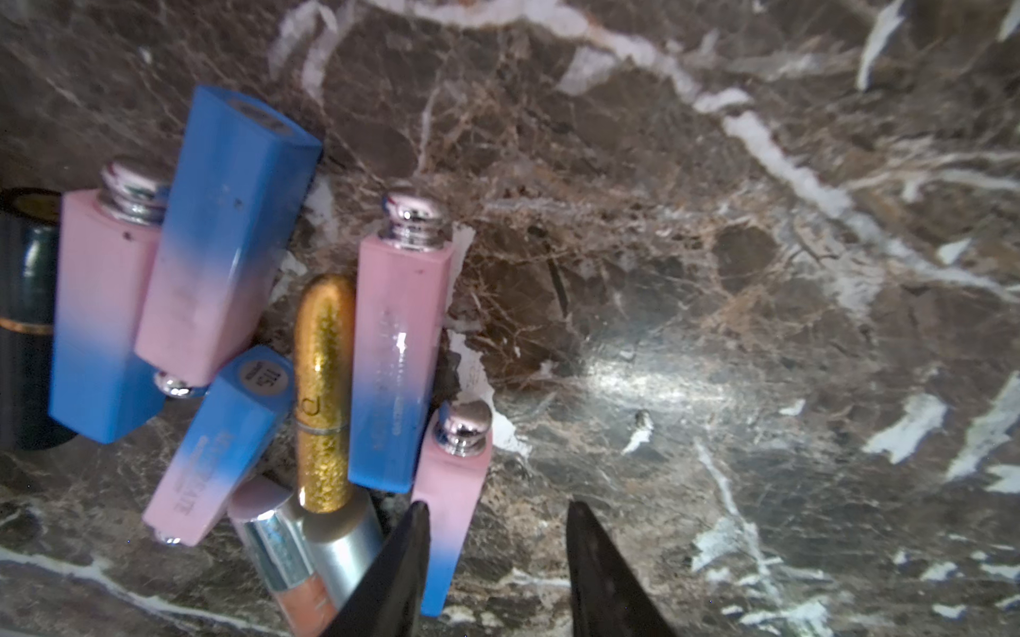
Suppose the image is rotated so its right edge becomes the top edge. Would the gold lipstick be below or above the marble?
Answer:
Below.
Suppose someone mistakenly exchanged the positions of the gold lipstick and the marble. Would the marble end up on the left or right of the gold lipstick from this camera's view?
Answer:
Left.
